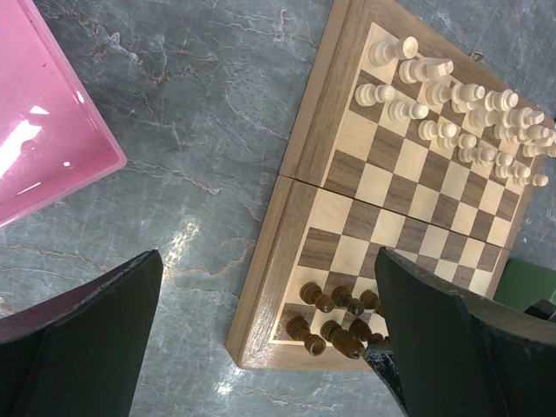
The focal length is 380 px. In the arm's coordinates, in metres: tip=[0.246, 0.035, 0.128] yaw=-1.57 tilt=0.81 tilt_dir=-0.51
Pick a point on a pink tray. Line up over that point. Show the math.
Pink tray: pixel (9, 143)
Where the gripper would land: (188, 205)
Error right in the image ≈ -0.096 m
Error up in the image ≈ 0.043 m
Image right, in the arm's axes = (cos(yaw), sin(yaw)) = (cos(-1.57), sin(-1.57)) = (0.001, -1.000)
Image up, in the arm's axes = (-sin(yaw), cos(yaw)) = (1.000, 0.001)
Move = error right × image right + error up × image up = -0.096 × (0.001, -1.000) + 0.043 × (1.000, 0.001) = (0.043, 0.096) m
Target = tip + move = (0.246, 0.035) + (0.043, 0.096) = (0.289, 0.131) m
Length of the move = √(0.043² + 0.096²) = 0.105 m
Lined up to begin with (within 0.02 m)? 0.105 ≥ 0.02, so no
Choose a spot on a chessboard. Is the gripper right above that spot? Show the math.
Chessboard: pixel (375, 188)
Where the gripper would land: (188, 205)
Error right in the image ≈ 0.141 m
Error up in the image ≈ 0.006 m
Image right, in the arm's axes = (cos(yaw), sin(yaw)) = (cos(-1.57), sin(-1.57)) = (0.001, -1.000)
Image up, in the arm's axes = (-sin(yaw), cos(yaw)) = (1.000, 0.001)
Move = error right × image right + error up × image up = 0.141 × (0.001, -1.000) + 0.006 × (1.000, 0.001) = (0.006, -0.141) m
Target = tip + move = (0.246, 0.035) + (0.006, -0.141) = (0.252, -0.106) m
Length of the move = √(0.006² + (-0.141)²) = 0.141 m
Lined up (within 0.02 m)? 0.141 ≥ 0.02, so no
